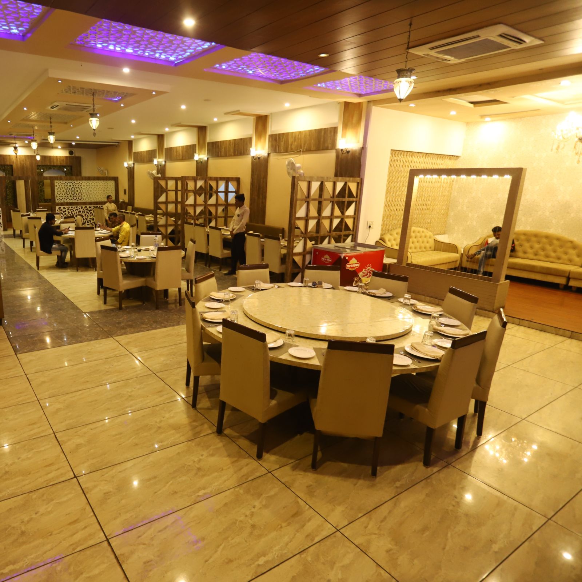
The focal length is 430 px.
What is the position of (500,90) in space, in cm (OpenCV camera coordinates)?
(300, -286, 616)

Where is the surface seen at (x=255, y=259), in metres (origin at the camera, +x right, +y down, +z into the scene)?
(-0.66, -0.58, 8.04)

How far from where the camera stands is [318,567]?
6.86 feet

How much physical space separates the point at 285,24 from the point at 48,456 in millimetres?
3741

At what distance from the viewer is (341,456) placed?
296cm

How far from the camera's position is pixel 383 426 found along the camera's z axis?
124 inches

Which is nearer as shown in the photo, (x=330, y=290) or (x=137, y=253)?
(x=330, y=290)

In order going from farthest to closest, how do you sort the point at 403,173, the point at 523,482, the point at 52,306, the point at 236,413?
the point at 403,173 → the point at 52,306 → the point at 236,413 → the point at 523,482

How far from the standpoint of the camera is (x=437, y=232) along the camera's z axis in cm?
992

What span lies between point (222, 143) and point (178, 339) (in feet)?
26.2

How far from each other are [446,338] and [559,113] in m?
7.08

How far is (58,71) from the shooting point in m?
6.15

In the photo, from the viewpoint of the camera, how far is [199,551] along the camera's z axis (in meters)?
2.14

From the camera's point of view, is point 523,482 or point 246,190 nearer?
point 523,482

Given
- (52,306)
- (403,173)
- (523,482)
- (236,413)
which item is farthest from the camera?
(403,173)

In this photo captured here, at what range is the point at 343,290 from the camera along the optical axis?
4.66 metres

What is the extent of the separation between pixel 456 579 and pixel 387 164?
7212 millimetres

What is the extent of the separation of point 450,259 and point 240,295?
5.98 metres

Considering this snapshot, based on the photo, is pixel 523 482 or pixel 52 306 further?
pixel 52 306

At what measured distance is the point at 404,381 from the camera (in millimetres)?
3213

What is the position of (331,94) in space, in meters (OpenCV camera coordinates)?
(0.65, -3.14, 6.87)

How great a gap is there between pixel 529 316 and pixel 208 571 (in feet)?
19.0

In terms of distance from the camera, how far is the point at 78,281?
7.52m
